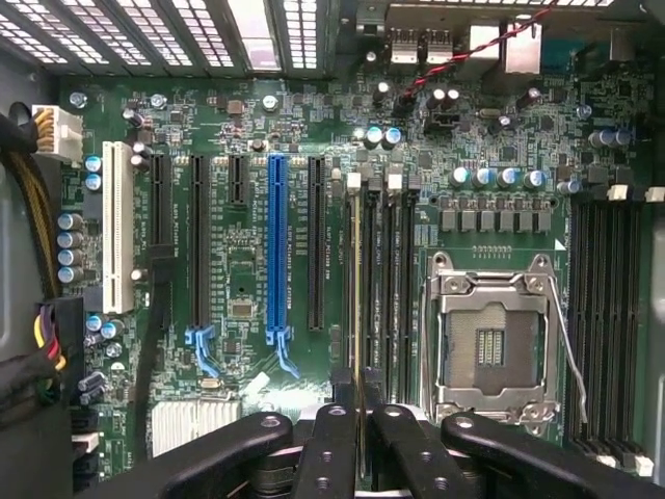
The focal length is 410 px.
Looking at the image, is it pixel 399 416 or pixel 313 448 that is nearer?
pixel 313 448

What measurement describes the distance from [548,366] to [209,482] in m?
0.201

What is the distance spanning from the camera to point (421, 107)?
0.717ft

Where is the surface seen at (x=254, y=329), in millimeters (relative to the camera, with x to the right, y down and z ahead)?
(-42, 40, 220)

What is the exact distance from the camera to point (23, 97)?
19.7 cm

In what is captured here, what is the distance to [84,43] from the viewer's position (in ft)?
0.589

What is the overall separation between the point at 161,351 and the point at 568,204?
0.236 metres

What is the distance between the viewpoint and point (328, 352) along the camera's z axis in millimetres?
222

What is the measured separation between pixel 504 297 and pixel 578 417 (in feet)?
0.262

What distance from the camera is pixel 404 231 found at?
0.218m

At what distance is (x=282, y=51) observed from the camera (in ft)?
0.617

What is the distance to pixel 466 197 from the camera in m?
0.221

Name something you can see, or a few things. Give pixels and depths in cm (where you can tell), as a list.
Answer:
- white end clips [353,181]: 20.0 cm
- ram [358,301]
- processor socket [489,343]: 22.2 cm

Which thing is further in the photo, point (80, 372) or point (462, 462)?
point (80, 372)

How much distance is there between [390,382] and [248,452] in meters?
0.141

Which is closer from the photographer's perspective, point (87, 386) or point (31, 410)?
point (31, 410)

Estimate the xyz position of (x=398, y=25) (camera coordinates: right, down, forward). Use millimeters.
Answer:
(32, -111, 196)

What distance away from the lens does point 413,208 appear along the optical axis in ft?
0.709
